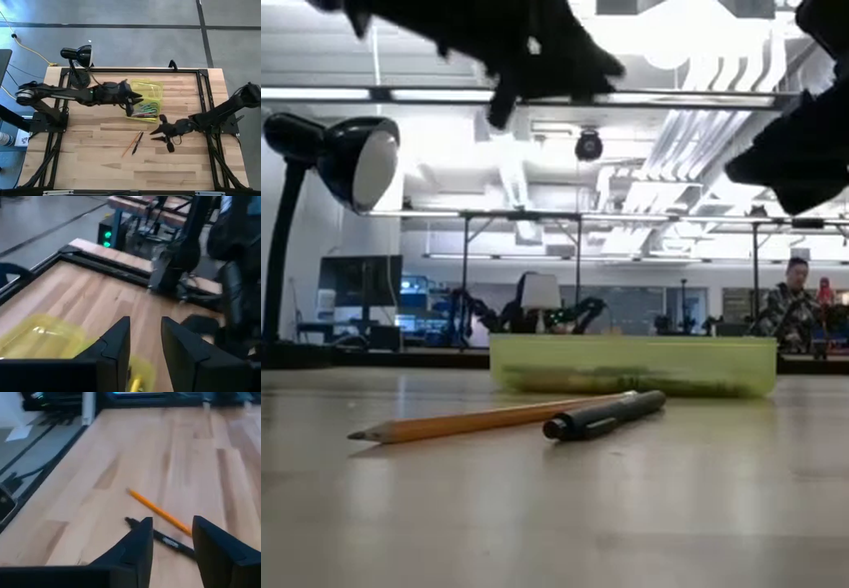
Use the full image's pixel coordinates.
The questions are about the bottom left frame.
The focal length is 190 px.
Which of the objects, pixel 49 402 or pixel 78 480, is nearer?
pixel 78 480

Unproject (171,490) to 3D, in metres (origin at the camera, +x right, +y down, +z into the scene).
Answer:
(0.065, 0.001, 0.304)

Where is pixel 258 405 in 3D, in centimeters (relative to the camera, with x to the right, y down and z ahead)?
(34.8, -23.3, 48.8)

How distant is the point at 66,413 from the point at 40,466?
0.287 m

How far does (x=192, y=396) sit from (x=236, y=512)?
15.72 inches

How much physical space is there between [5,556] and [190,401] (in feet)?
1.761

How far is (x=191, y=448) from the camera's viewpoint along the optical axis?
0.384m

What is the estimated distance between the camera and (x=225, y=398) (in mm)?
495

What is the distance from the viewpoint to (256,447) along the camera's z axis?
1.156 ft

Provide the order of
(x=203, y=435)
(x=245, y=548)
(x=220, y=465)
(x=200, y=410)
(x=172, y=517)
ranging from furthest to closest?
(x=200, y=410)
(x=203, y=435)
(x=220, y=465)
(x=172, y=517)
(x=245, y=548)

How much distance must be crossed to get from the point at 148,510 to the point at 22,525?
186 millimetres

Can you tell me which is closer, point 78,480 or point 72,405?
point 78,480

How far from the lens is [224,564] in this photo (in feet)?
0.200

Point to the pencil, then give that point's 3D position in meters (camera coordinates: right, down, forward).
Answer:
(157, 510), at (0.039, 0.030, 0.275)

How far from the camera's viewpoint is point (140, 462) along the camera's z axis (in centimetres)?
37.6

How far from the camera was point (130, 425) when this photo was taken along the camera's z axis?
503 mm

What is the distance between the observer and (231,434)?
15.74 inches

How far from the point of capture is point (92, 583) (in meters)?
0.036
